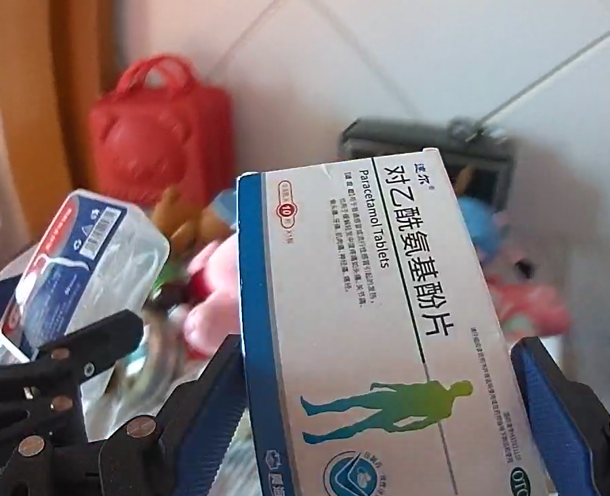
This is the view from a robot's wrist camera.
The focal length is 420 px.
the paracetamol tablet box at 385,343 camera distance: 0.103 m
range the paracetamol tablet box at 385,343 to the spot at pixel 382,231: 0.034 m
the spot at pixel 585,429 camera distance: 0.064 m
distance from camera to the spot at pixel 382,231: 0.121 m
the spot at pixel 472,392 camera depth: 0.094 m
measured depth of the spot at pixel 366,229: 0.123 m
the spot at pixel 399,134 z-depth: 0.653 m
